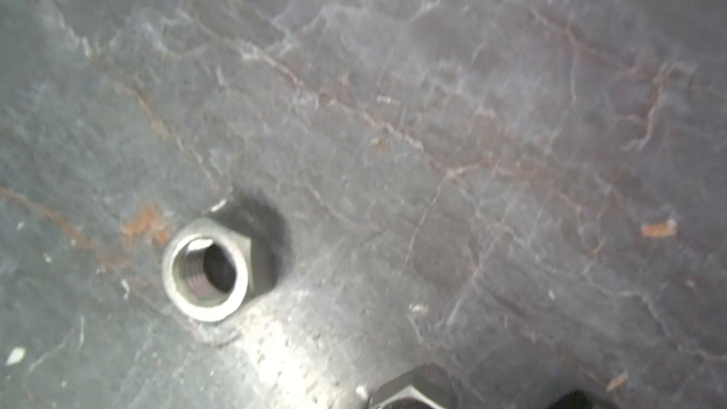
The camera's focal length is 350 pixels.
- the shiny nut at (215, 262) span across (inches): 1.1
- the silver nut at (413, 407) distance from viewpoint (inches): 3.5
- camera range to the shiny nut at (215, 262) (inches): 3.9
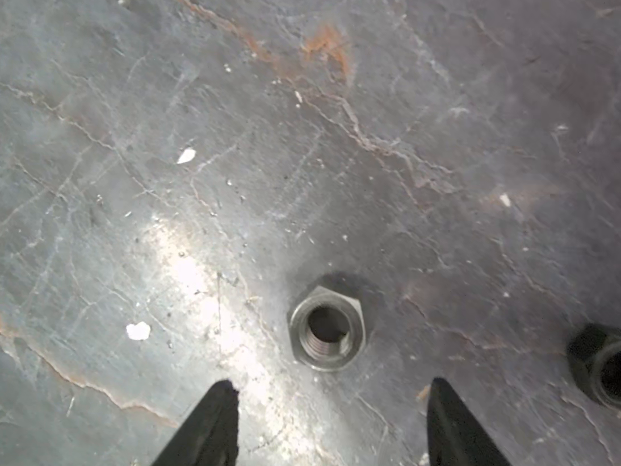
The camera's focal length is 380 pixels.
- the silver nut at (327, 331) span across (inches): 1.0
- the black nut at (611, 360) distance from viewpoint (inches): 4.7
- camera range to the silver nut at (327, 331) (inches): 5.0
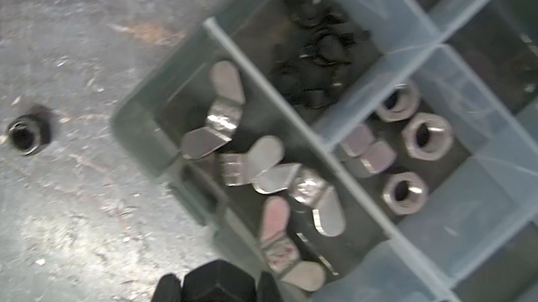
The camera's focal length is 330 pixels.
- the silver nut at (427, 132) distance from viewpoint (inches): 7.4
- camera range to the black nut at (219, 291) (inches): 3.4
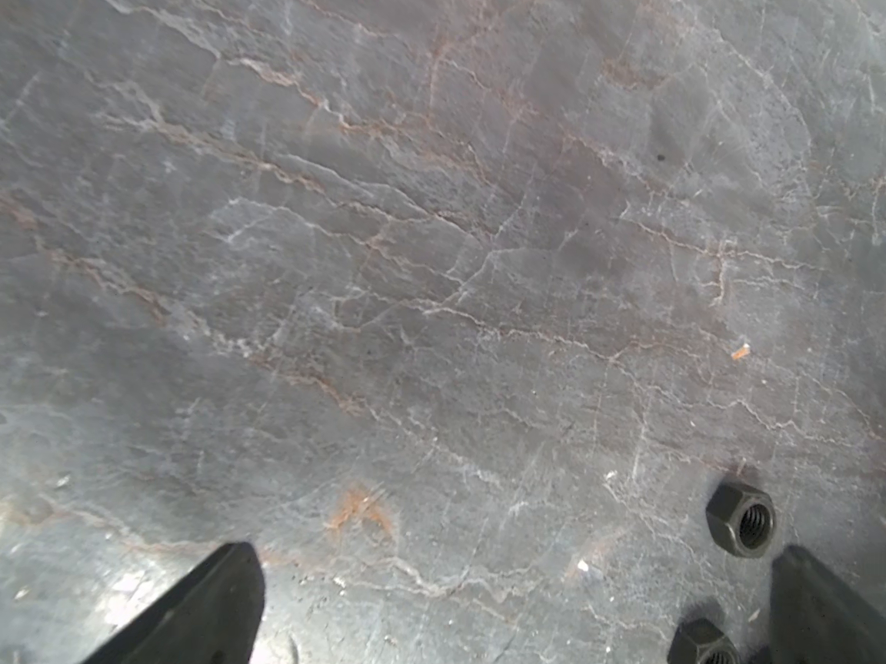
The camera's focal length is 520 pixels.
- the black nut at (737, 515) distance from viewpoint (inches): 6.9
